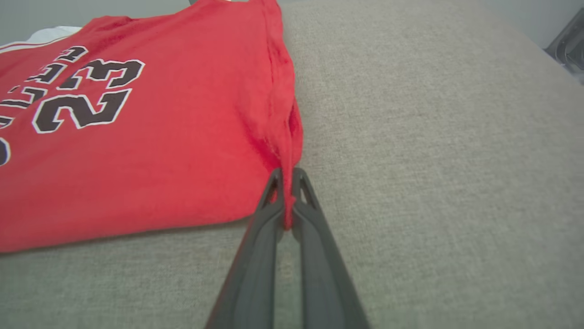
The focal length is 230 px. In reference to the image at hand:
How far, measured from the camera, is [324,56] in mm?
201

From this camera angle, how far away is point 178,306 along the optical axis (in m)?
0.108

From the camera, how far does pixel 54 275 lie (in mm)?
117

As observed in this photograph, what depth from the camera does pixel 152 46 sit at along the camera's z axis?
215 mm

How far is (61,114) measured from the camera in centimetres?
16.7

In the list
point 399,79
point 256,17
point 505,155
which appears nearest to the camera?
point 505,155

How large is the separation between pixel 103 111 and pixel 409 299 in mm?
233

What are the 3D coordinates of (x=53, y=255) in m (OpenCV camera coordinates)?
(-0.139, 0.055, 0.122)

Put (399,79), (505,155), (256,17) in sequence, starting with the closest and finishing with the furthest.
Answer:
(505,155)
(399,79)
(256,17)

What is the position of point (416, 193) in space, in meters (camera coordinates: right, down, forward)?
(0.074, 0.019, 0.131)

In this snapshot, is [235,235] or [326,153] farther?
[326,153]

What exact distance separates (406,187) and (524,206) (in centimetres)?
6.9

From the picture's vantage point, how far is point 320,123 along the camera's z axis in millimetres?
160

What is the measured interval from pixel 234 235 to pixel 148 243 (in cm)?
4.9

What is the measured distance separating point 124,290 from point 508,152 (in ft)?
0.802

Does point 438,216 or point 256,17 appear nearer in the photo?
point 438,216

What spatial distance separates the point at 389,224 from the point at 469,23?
0.813 feet

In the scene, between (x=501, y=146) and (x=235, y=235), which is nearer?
(x=235, y=235)

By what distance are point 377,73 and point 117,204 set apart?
8.10 inches

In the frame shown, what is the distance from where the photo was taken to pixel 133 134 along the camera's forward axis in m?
0.150

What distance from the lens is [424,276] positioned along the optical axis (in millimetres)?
110

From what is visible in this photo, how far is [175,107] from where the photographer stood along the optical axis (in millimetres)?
162

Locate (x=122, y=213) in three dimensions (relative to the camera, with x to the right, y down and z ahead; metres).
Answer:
(-0.093, 0.029, 0.121)
